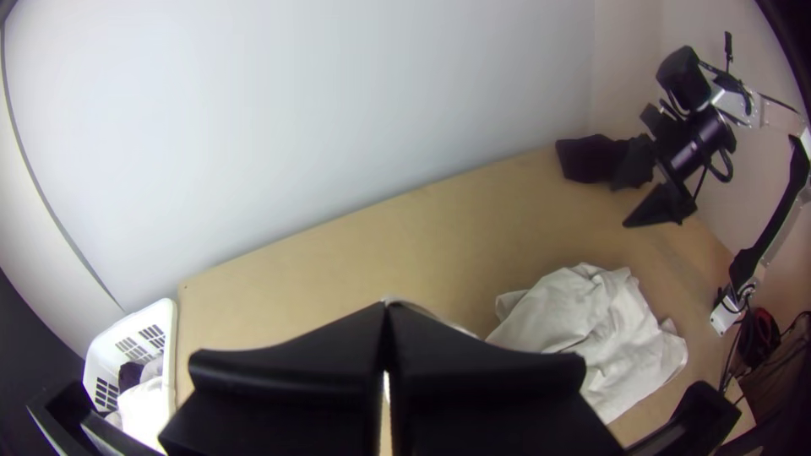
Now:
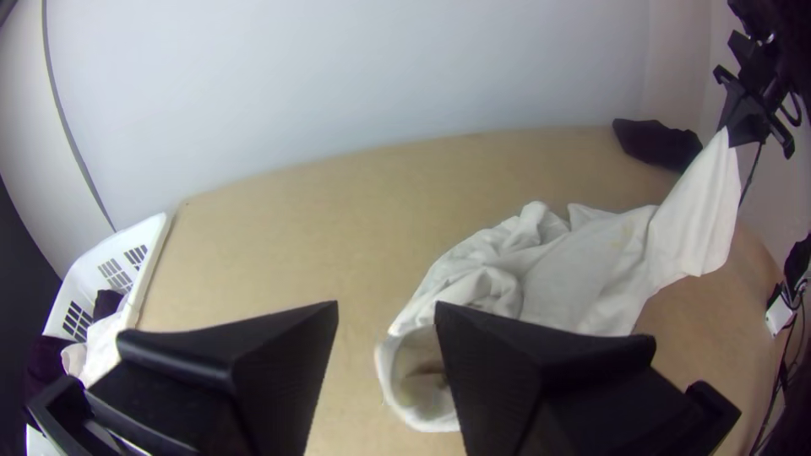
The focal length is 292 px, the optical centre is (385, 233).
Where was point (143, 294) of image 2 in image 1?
[173, 373]
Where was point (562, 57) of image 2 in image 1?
[501, 89]
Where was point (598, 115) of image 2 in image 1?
[545, 135]
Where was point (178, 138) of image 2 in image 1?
[164, 224]
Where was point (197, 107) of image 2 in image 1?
[175, 197]
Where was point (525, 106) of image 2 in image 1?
[469, 145]
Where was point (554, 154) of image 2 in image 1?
[493, 200]
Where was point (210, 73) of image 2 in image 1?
[181, 166]
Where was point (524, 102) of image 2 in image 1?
[467, 141]
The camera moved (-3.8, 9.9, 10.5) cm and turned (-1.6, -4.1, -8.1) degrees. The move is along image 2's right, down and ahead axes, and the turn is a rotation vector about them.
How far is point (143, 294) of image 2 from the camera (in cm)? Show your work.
Match in image 1: (173, 373)
Lens distortion: too large to triangulate
Depth: about 29.6 cm
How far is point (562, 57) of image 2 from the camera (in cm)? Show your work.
Match in image 1: (501, 89)
Lens distortion: too large to triangulate
Depth: about 56.5 cm
